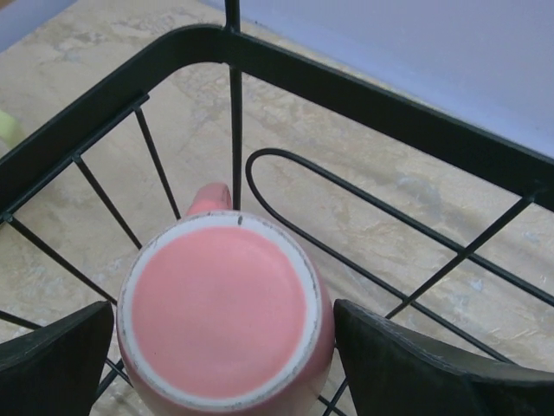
Give me the side offset to the pink mug, measured from the fingertips. In mm, please. Roughly is fine. 2 mm right
